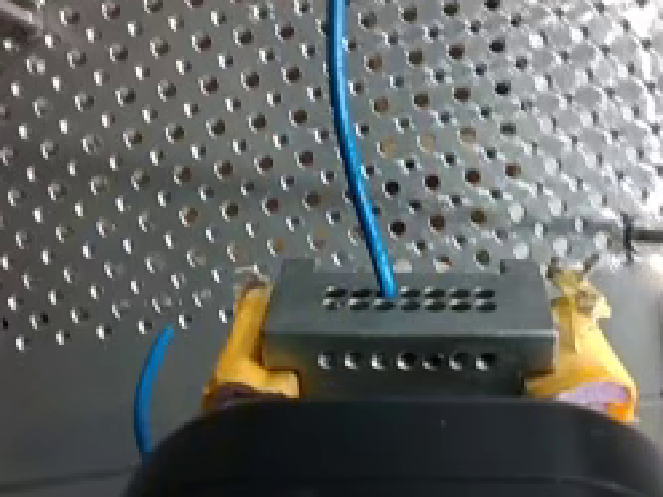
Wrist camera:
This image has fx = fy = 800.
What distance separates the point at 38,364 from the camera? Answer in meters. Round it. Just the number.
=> 0.41
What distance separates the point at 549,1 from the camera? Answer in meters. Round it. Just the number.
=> 0.38
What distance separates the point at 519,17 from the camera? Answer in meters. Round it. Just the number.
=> 0.38
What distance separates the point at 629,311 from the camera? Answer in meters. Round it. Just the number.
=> 0.38
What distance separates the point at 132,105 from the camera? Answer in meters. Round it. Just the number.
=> 0.40
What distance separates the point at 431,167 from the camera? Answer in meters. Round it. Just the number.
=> 0.39
